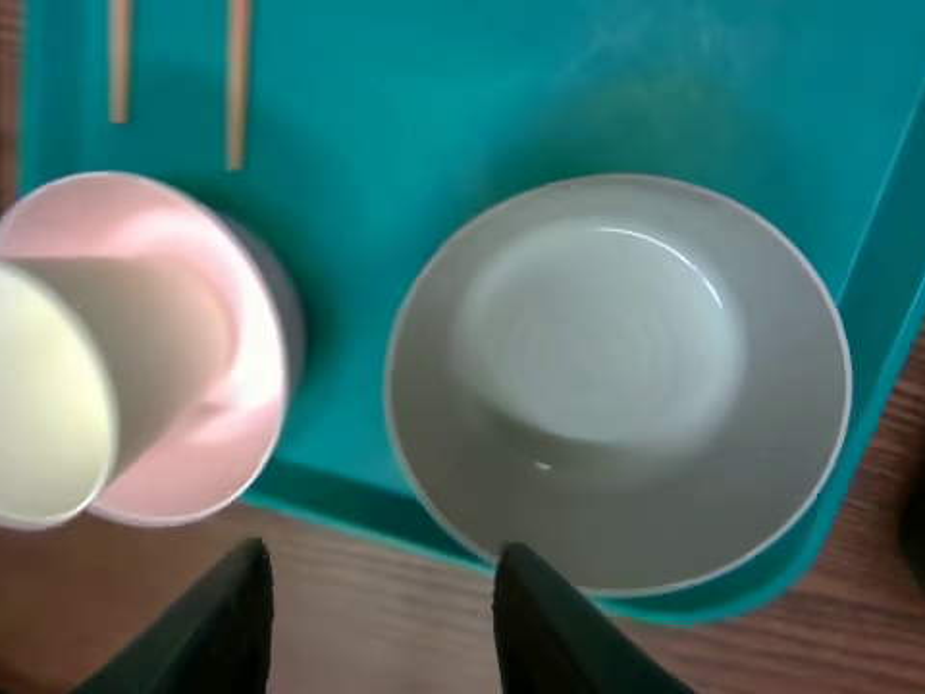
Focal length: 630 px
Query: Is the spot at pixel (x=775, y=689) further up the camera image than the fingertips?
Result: no
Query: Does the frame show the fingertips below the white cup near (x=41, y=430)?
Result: yes
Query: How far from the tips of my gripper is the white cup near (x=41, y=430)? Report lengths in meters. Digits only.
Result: 0.132
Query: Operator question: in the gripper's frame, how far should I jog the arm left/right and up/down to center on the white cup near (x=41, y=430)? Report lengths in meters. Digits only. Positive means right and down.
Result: (-0.099, 0.027)
